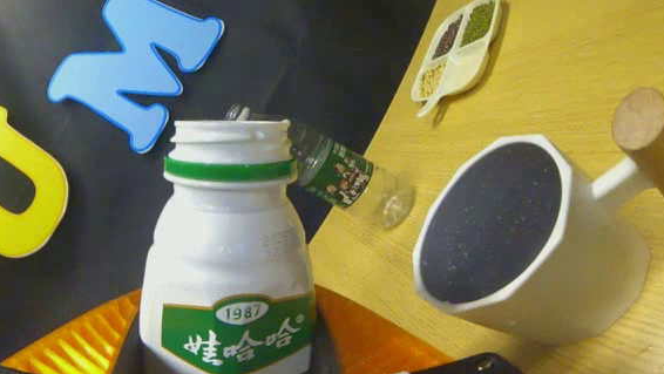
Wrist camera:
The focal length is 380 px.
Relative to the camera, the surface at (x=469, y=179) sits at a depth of 0.154m.
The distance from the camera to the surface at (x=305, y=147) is 0.343m.
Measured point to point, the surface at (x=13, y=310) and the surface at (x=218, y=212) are 0.798m apart.
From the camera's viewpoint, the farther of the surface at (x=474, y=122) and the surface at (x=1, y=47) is the surface at (x=1, y=47).
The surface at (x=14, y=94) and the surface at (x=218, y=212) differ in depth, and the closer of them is the surface at (x=218, y=212).
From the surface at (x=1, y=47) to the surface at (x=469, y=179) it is 0.965m.
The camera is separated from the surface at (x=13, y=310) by 0.546m.
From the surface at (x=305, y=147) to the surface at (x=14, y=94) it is 0.703m.
